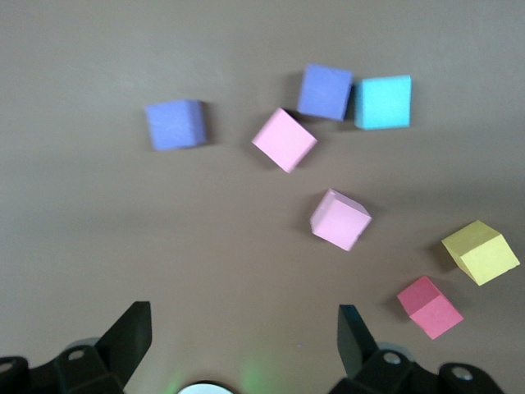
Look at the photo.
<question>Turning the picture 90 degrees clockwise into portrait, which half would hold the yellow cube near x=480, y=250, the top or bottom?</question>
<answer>bottom</answer>
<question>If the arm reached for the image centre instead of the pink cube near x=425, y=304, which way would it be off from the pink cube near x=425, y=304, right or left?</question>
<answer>left</answer>
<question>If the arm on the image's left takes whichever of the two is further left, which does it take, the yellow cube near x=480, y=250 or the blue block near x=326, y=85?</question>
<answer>the blue block</answer>
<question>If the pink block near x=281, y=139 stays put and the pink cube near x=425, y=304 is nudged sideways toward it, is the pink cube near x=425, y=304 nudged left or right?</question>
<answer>left</answer>
